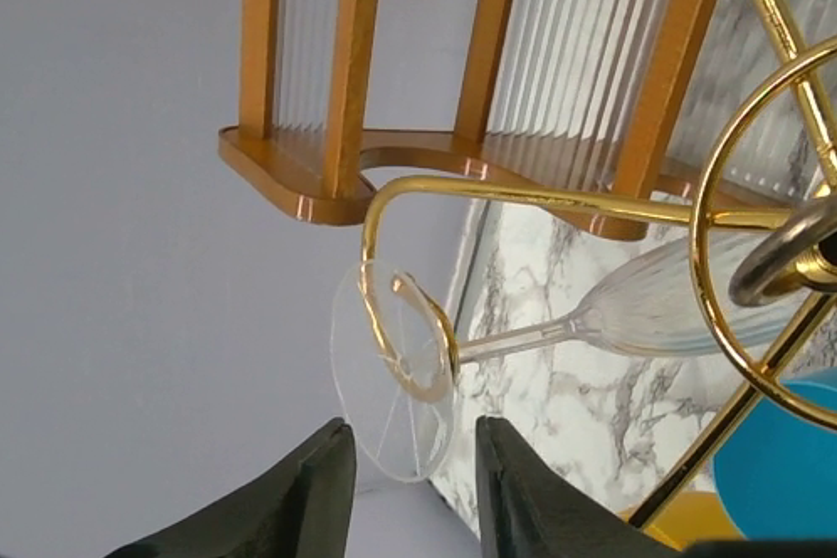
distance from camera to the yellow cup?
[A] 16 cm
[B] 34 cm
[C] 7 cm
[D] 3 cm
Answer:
[B] 34 cm
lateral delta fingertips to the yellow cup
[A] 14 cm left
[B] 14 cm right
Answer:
[B] 14 cm right
